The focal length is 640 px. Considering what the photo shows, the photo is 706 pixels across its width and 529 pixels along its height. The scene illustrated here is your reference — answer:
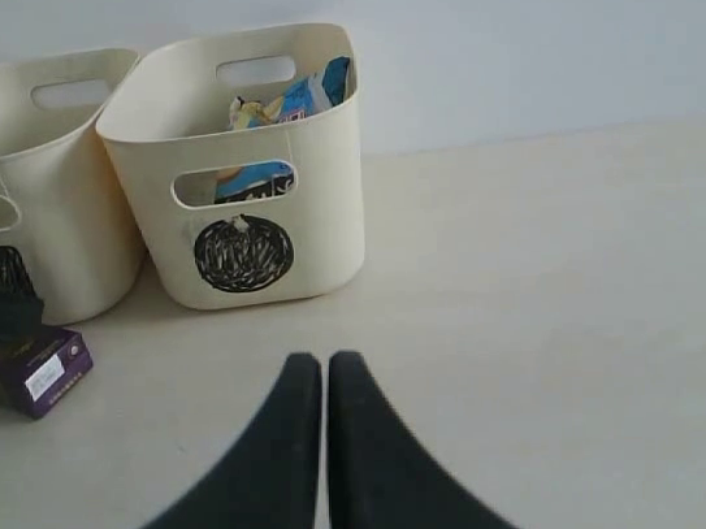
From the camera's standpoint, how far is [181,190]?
0.420m

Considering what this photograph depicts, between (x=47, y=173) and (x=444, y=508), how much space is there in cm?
40.5

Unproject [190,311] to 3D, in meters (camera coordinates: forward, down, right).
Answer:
(0.480, 0.035, -0.122)

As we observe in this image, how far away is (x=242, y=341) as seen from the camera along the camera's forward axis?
0.445 m

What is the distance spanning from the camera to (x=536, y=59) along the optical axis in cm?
60.6

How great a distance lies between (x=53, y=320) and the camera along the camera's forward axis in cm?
47.6

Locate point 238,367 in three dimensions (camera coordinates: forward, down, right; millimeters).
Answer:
(425, 67, -75)

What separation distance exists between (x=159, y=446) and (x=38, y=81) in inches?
16.31

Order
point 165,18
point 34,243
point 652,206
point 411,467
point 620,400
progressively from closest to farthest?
point 411,467 < point 620,400 < point 34,243 < point 652,206 < point 165,18

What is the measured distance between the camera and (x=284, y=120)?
20.86 inches

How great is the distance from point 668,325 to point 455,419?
15.3cm

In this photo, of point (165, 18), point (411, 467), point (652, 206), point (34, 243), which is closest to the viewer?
point (411, 467)

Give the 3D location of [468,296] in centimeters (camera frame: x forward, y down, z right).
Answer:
(45.7, 2.3, 8.1)

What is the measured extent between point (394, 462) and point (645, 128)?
0.652m

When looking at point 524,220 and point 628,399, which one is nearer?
point 628,399

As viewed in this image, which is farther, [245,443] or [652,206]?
[652,206]

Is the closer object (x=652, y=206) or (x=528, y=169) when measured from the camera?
(x=652, y=206)

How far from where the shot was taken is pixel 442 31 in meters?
0.589

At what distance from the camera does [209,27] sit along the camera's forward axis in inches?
23.07

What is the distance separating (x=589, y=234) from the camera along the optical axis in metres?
0.505

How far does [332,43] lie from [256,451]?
532 mm

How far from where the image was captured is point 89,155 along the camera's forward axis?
1.408ft

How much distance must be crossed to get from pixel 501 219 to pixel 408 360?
182 millimetres
